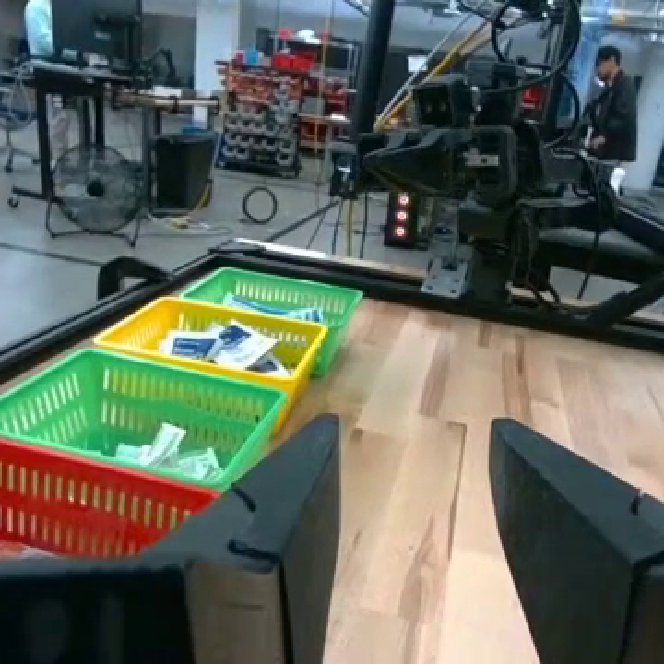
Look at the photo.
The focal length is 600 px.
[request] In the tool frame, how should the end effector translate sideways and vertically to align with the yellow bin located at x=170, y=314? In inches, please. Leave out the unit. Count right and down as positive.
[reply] (-6.8, 3.7)
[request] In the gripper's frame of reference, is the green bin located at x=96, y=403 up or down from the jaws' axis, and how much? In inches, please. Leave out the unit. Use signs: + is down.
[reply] 4.8
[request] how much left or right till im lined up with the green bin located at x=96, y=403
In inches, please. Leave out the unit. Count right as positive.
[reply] -7.6
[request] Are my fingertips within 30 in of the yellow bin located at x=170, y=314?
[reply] yes
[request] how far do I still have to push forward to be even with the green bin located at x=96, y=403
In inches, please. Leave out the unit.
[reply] 10.4
